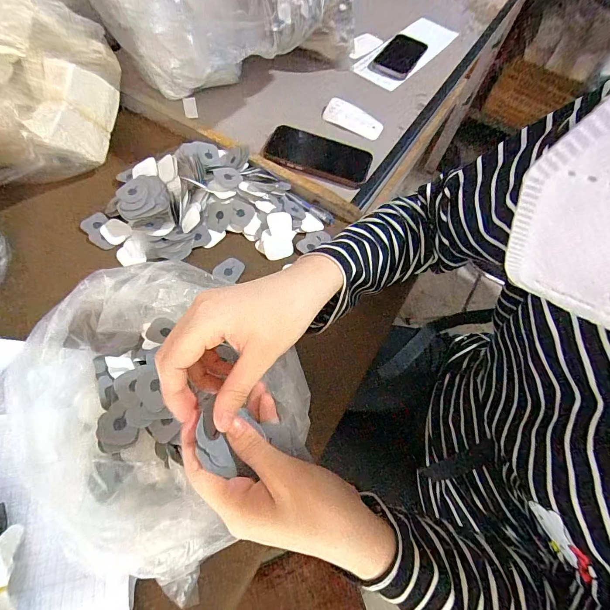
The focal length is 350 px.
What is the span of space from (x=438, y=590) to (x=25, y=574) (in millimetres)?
323

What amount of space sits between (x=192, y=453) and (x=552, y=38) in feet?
5.937

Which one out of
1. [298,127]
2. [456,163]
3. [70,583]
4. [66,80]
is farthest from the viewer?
[456,163]

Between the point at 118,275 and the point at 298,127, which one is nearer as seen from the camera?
the point at 118,275

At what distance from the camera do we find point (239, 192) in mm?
485

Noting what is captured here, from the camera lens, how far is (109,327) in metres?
0.358

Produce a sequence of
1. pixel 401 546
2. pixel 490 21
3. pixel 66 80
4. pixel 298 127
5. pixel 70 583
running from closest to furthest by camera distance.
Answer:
1. pixel 401 546
2. pixel 70 583
3. pixel 66 80
4. pixel 298 127
5. pixel 490 21

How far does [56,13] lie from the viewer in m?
0.452

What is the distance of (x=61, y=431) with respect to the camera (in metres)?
0.312

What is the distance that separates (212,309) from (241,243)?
0.268 meters

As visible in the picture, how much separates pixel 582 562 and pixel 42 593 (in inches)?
15.90

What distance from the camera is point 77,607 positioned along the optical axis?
27.9cm

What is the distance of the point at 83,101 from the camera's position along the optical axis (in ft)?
1.517

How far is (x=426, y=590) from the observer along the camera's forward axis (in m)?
0.221

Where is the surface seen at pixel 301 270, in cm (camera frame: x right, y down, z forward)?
(-0.3, -2.7, 27.0)

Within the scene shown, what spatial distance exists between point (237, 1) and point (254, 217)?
299mm

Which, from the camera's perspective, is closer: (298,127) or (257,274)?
(257,274)

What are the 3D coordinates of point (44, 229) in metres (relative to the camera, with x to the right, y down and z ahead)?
(-0.344, -0.099, 0.459)

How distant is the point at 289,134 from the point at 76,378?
0.448m

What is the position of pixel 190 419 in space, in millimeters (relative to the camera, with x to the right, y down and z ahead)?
(-78, 78, 236)

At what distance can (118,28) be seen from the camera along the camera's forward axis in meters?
0.552

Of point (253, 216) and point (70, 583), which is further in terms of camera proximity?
point (253, 216)

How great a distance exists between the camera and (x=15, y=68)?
41.9cm
